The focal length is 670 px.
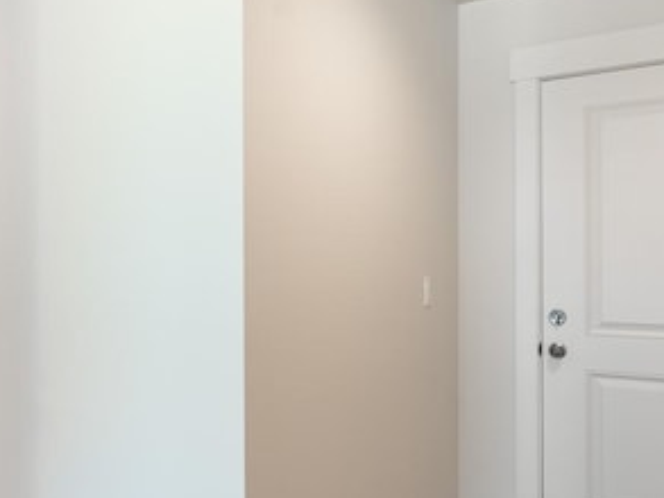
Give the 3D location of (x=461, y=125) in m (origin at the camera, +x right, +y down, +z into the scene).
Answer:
(0.56, -0.56, 3.20)

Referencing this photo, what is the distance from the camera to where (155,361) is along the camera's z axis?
62.9 inches

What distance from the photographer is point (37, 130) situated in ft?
5.85

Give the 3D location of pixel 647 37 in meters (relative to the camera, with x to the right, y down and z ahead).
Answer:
(1.20, -0.83, 2.88)

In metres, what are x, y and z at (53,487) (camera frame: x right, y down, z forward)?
(-0.77, 0.66, 1.73)

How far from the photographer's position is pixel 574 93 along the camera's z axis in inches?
119

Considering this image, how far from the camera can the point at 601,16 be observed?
2970mm

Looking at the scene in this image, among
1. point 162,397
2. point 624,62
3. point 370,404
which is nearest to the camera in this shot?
point 162,397

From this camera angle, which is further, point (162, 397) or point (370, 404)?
point (370, 404)

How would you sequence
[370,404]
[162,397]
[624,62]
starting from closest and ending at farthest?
[162,397] < [370,404] < [624,62]

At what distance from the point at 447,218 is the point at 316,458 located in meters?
1.50

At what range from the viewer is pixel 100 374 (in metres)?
1.67

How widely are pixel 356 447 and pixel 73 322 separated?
0.96 meters

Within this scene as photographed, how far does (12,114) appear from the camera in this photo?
183 centimetres

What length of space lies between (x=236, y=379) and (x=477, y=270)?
1.87 meters

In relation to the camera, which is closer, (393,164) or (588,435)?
(393,164)

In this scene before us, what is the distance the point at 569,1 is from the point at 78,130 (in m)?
2.22

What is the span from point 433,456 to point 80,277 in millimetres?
1746

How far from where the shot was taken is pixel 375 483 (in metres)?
2.24

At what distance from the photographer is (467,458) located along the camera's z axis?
3.15 metres

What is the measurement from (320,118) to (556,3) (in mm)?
1628

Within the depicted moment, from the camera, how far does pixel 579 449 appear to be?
301 cm

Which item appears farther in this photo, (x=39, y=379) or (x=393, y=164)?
(x=393, y=164)
